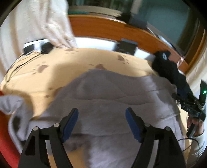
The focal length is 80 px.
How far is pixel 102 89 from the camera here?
0.201 meters

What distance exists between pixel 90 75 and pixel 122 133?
0.548 ft

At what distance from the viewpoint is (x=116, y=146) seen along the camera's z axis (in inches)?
5.16

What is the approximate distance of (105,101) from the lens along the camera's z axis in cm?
17.2

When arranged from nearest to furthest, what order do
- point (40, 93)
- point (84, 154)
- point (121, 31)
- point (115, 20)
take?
point (84, 154) → point (40, 93) → point (115, 20) → point (121, 31)

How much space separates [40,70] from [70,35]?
0.642 ft

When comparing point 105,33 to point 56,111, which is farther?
point 105,33

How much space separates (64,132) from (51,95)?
0.148 metres

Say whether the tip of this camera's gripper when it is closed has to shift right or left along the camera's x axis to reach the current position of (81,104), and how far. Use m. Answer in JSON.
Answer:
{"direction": "left", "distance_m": 0.041}

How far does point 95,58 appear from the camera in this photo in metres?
0.299

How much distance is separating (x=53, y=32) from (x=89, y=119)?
329 mm

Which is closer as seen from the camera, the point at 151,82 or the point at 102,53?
the point at 151,82

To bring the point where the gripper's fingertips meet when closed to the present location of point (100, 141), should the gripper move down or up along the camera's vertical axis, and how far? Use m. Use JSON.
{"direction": "down", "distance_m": 0.068}

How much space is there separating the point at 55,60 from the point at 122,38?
12.60 inches

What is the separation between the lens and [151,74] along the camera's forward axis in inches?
12.92

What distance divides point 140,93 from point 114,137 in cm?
15.3

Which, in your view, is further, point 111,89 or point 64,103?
point 111,89

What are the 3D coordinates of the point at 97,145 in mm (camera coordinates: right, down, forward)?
(-9, 112, 123)

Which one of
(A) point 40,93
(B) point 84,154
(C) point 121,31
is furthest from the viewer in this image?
(C) point 121,31

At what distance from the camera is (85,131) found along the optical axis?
0.422ft

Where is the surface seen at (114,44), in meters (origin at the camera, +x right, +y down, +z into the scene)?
(0.061, -0.221, 0.359)

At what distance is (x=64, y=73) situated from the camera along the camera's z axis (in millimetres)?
223

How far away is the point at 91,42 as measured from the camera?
0.347m

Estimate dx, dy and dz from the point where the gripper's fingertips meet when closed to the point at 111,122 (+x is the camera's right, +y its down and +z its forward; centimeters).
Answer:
(1.9, 3.5, 1.8)

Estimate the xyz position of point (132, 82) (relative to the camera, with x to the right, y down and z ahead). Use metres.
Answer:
(0.102, -0.020, 0.254)

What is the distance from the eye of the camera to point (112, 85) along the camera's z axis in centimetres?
21.7

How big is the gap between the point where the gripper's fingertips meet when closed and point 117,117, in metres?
0.051
